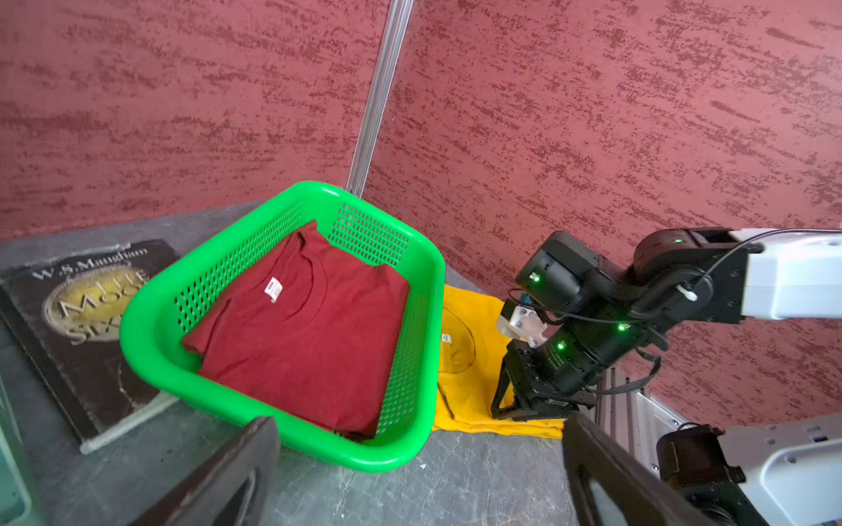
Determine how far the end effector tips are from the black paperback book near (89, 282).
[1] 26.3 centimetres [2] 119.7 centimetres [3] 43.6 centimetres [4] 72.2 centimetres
[3] 43.6 centimetres
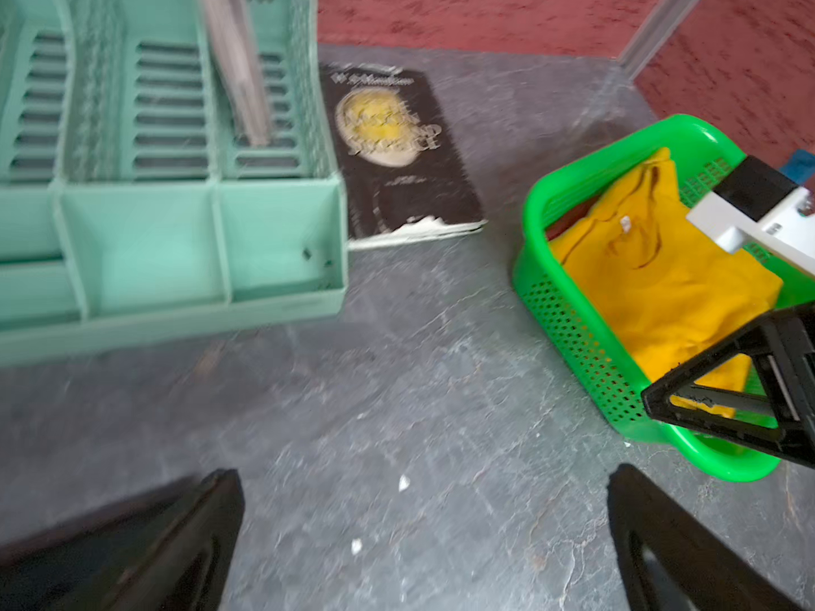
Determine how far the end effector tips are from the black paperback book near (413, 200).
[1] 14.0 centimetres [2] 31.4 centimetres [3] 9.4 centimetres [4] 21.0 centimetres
[2] 31.4 centimetres
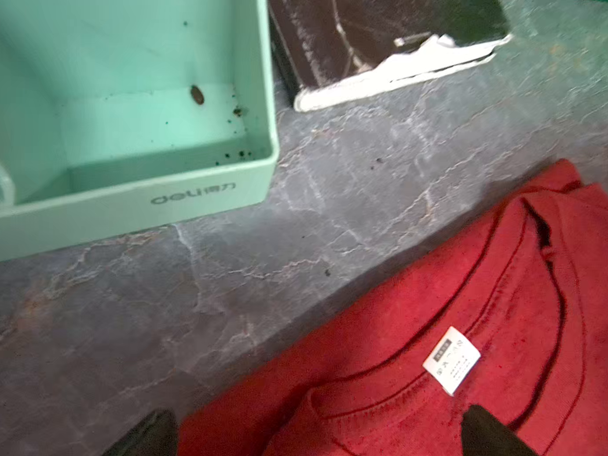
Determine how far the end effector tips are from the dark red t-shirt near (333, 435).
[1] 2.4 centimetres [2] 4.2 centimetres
[2] 4.2 centimetres
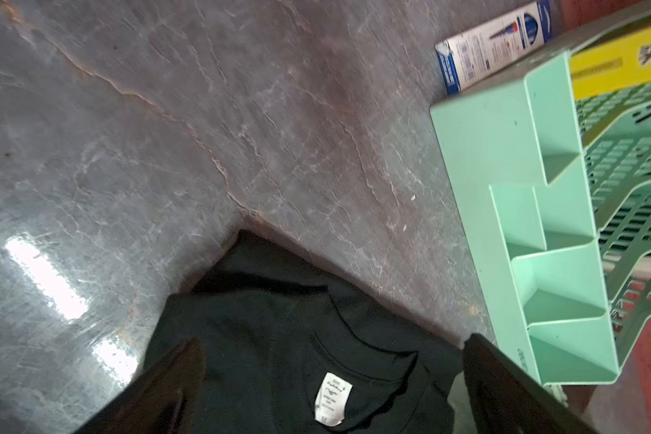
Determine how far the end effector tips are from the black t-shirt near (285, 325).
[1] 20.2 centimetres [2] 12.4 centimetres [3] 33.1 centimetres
[2] 12.4 centimetres
